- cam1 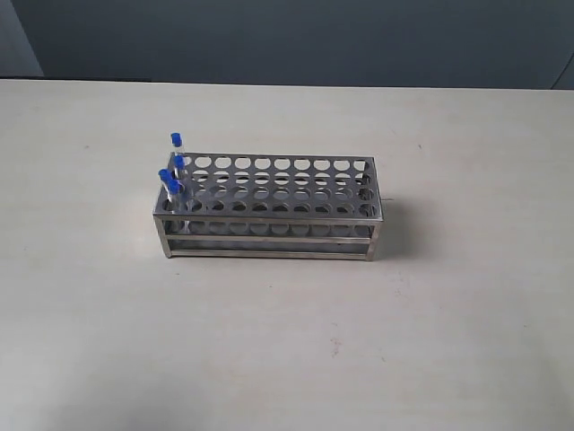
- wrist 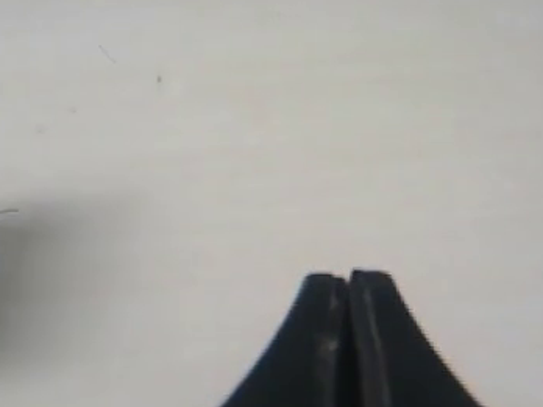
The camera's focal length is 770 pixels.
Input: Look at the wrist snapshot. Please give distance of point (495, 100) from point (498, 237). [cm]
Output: 12.2 centimeters
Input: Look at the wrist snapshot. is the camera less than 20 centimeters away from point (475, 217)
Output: No
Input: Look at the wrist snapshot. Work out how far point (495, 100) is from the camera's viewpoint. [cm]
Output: 46.2 centimeters
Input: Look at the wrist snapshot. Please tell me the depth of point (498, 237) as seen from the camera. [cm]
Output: 37.4 centimeters
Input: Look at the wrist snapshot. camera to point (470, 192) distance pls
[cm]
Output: 40.1 centimeters
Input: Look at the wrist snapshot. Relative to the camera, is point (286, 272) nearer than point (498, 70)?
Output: Yes
